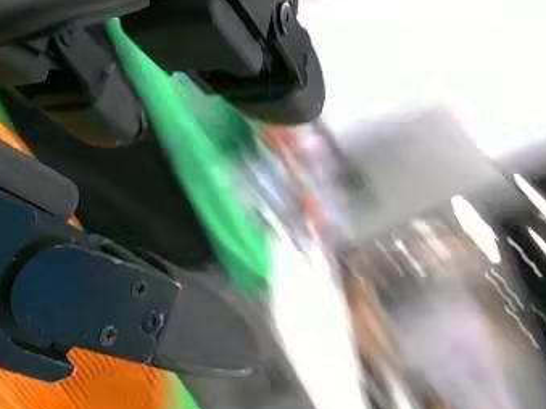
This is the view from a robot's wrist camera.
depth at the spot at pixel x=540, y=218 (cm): 564.7
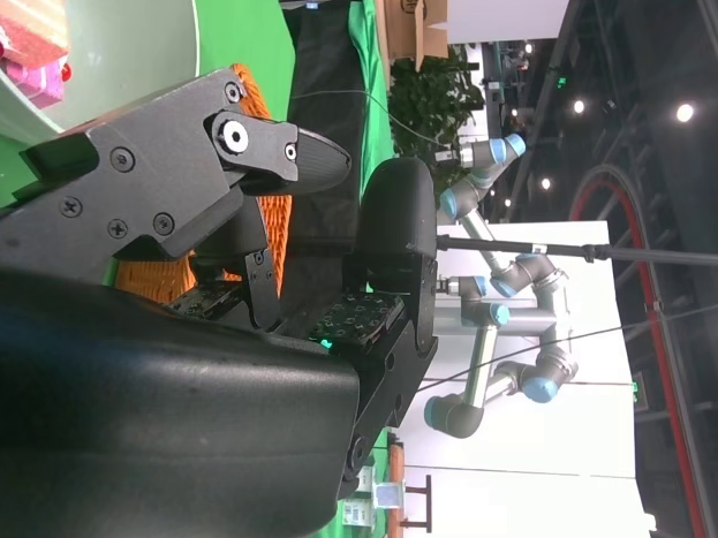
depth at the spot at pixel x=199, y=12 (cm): 50.7
